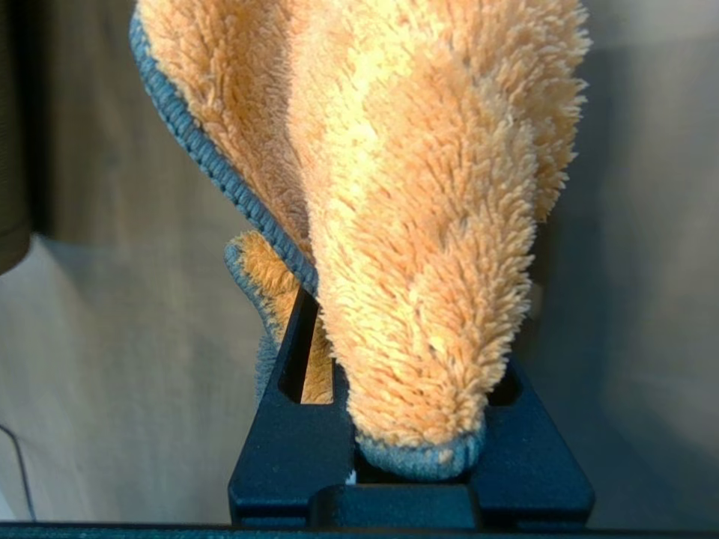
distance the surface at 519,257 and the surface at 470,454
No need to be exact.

3 centimetres.

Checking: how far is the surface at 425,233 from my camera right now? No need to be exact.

6 centimetres.

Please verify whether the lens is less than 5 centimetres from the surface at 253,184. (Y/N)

N.

